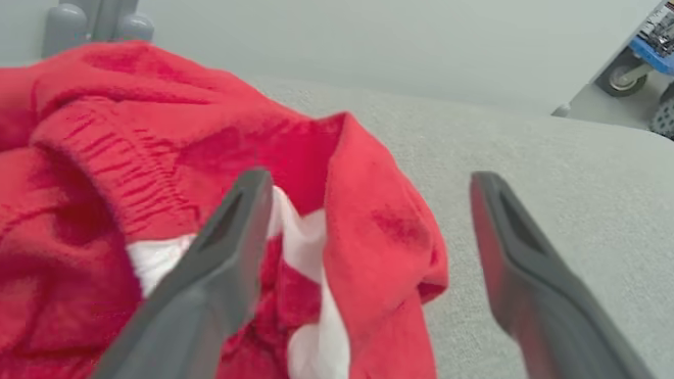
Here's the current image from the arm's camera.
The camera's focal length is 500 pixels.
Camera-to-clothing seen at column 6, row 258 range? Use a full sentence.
The z-distance from the camera to the clothing seen at column 6, row 258 is 126 mm.
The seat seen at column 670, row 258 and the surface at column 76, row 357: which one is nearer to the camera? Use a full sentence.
In the comparison between the seat seen at column 670, row 258 and the surface at column 76, row 357, the closer to the camera is the surface at column 76, row 357.
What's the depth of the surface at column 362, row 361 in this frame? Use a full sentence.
From the lens, the surface at column 362, row 361 is about 148 mm away.
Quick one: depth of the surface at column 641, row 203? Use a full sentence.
The surface at column 641, row 203 has a depth from the camera of 539 mm.
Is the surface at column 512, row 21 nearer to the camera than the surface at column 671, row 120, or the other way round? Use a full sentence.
Between the surface at column 671, row 120 and the surface at column 512, row 21, the lens is nearest to the surface at column 512, row 21.
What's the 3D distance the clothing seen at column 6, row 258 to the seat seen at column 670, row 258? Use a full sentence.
A string stretched from the clothing seen at column 6, row 258 to the seat seen at column 670, row 258 would measure 529 mm.
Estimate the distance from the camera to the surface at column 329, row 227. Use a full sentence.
By my estimate, the surface at column 329, row 227 is 150 mm from the camera.
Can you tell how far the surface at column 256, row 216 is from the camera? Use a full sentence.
The range from the camera to the surface at column 256, row 216 is 100 mm.
